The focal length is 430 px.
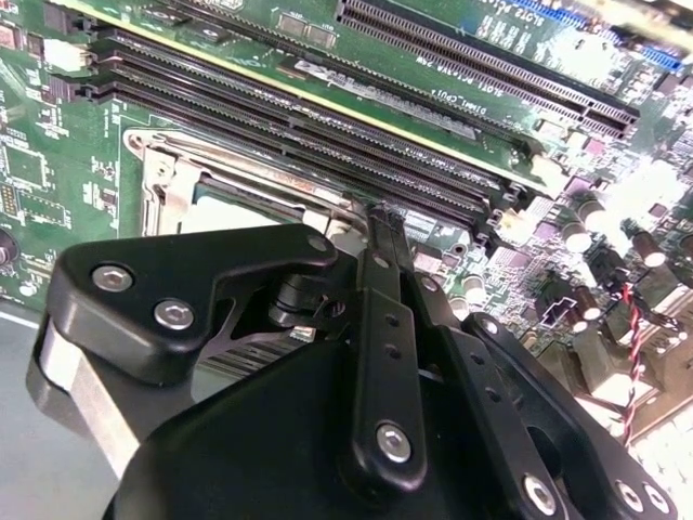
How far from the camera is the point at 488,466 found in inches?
2.72

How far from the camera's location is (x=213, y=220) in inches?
6.41

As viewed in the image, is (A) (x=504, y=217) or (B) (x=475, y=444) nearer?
(B) (x=475, y=444)

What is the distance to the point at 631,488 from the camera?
82 mm

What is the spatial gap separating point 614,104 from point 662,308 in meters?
0.077

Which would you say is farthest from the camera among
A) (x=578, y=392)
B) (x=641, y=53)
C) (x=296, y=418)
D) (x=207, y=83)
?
(x=578, y=392)

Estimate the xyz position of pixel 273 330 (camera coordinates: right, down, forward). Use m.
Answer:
(-0.018, 0.019, 0.109)

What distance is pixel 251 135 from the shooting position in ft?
0.474

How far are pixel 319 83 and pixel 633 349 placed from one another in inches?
5.09

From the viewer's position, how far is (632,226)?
149 millimetres

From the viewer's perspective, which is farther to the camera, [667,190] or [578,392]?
[578,392]

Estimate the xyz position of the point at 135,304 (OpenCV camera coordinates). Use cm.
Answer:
(-3.5, 0.8, 7.2)

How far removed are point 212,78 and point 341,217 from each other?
0.208ft

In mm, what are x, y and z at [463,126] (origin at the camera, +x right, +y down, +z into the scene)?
(35, -38, 125)

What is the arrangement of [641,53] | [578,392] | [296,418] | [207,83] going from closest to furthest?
[296,418], [641,53], [207,83], [578,392]

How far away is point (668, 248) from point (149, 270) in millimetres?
168

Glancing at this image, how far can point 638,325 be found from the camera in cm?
13.7

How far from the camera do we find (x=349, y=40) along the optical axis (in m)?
0.127

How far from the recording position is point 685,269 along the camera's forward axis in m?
0.149

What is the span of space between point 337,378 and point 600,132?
11.3 cm

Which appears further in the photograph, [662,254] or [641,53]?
[662,254]

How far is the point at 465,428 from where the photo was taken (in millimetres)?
79
